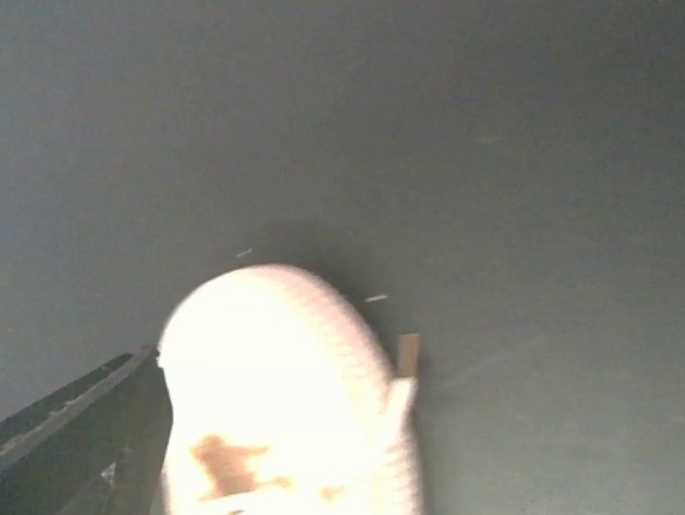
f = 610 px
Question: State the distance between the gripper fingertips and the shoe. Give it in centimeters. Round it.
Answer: 16 cm

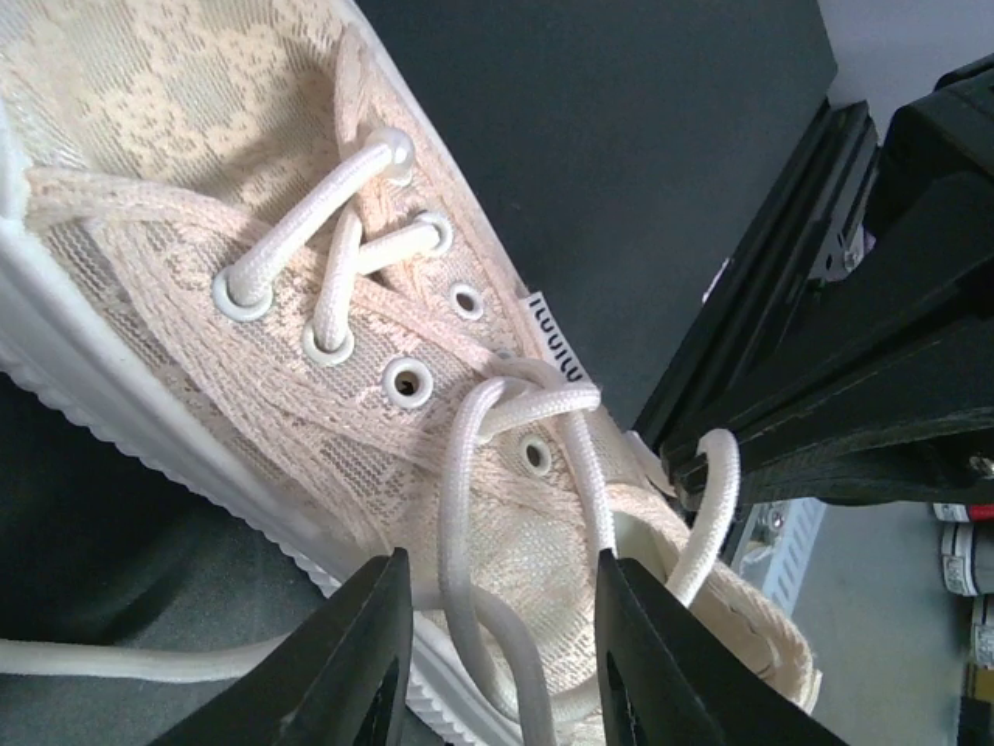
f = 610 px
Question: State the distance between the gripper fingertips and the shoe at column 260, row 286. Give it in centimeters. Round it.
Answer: 6 cm

